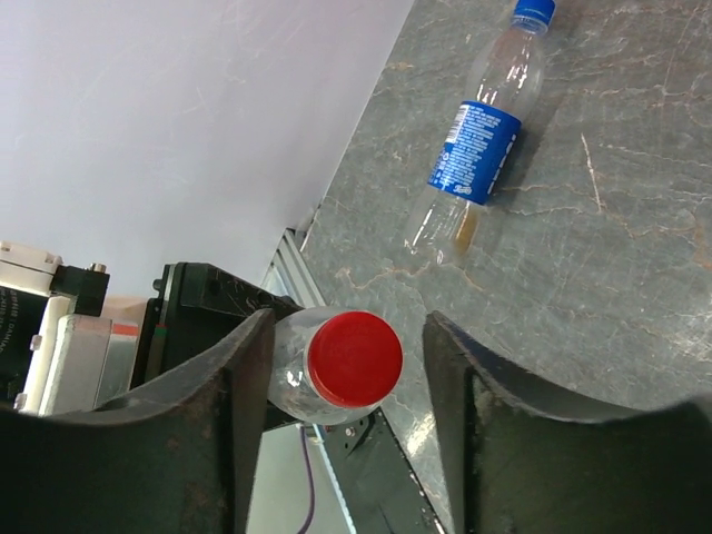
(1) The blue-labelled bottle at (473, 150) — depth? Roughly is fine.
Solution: I'd estimate 36 cm.
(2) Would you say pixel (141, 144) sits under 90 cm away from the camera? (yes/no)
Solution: Yes
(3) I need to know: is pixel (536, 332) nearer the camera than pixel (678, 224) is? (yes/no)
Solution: No
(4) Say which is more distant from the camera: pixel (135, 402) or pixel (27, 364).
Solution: My answer is pixel (27, 364).
